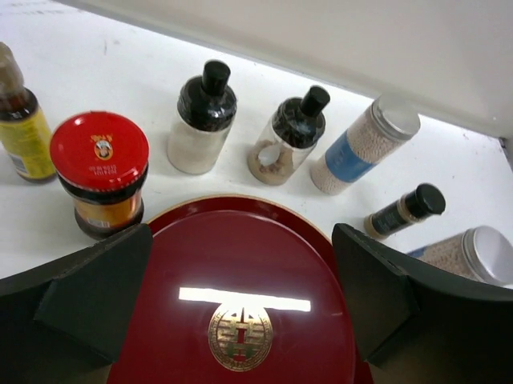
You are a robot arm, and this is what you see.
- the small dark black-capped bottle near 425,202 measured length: 4 in
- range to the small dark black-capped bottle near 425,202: 14 in
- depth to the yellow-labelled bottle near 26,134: 10 in
